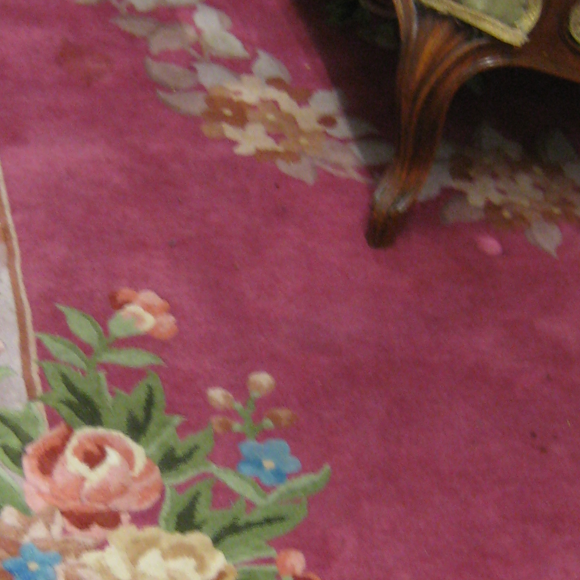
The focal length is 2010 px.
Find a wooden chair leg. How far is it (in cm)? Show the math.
Pixel: (425, 110)
Edges: (375, 247), (458, 22)
Size in the image = √((458 − 375)² + (247 − 22)²) = 240 px
Physical size ≈ 27.0 cm
Depth = focal length × physical size ÷ size in the image = 2010 × 27.0 ÷ 240 = 226.1 cm
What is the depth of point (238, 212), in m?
2.43
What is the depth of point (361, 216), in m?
2.46
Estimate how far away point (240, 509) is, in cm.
214.1
